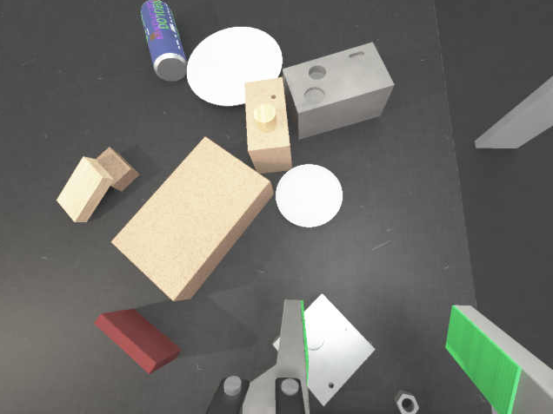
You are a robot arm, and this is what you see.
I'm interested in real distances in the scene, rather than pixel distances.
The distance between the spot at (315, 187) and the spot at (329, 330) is 182 millimeters.
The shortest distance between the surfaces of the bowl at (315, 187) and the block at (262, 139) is 8 millimeters.
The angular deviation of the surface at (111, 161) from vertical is 90°.
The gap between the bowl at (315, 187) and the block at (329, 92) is 53 millimeters.
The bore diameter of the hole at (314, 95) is 26 millimeters.
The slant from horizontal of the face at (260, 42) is 50°.
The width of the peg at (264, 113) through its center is 26 millimeters.
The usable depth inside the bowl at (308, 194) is 20 millimeters.
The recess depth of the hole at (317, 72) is 11 millimeters.
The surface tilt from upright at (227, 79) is 90°.
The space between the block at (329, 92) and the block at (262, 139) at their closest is 4 millimeters.
